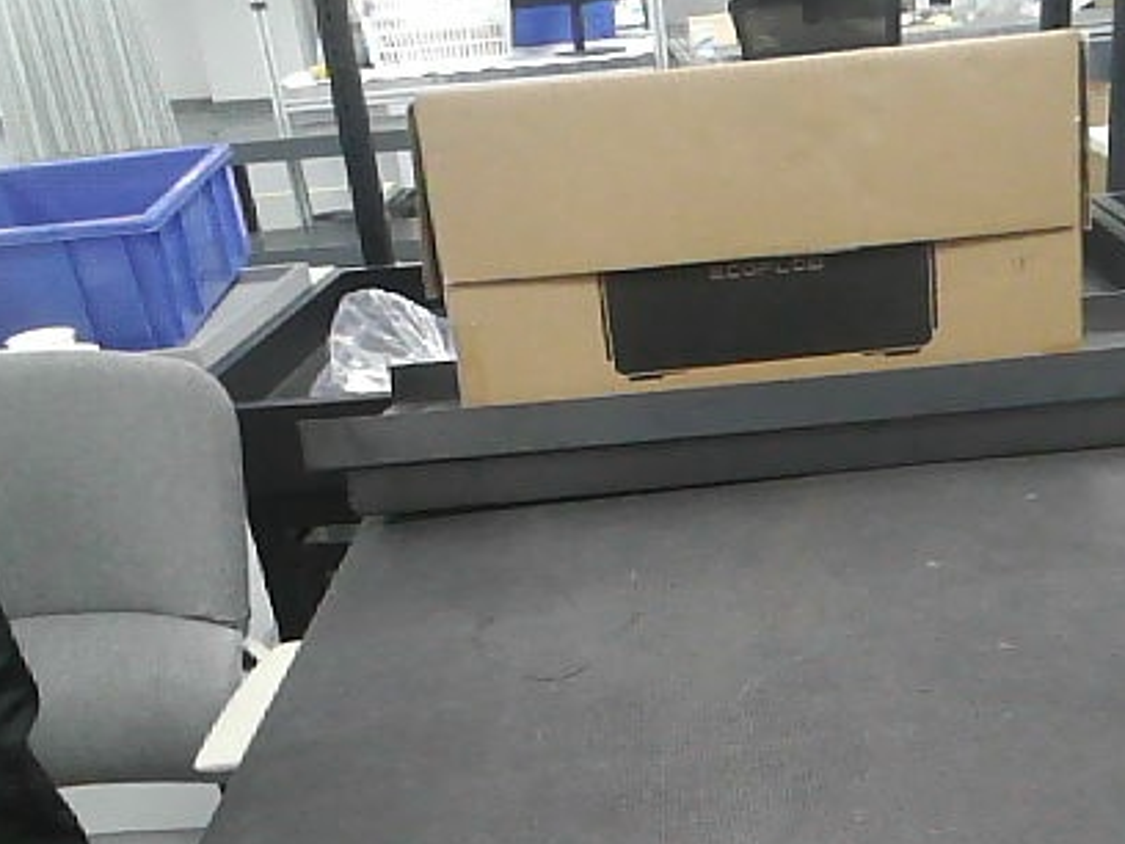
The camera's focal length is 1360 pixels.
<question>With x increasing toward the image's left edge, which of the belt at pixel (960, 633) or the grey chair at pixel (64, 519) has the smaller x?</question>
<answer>the belt</answer>
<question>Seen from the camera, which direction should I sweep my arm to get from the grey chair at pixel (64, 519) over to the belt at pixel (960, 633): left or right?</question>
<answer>right</answer>
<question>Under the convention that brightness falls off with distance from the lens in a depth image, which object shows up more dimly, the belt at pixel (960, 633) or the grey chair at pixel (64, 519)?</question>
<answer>the grey chair</answer>
